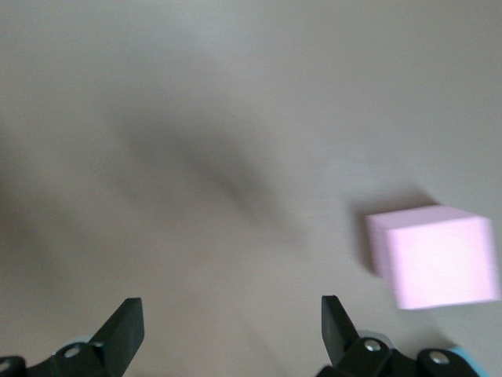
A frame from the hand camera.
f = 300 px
For a student exercise: find the displacement, in the gripper frame, from the fingertips to the light pink foam cube.
(a) 5 inches right, 0 inches up, 2 inches forward
(b) 5 inches left, 0 inches up, 2 inches forward
(a)
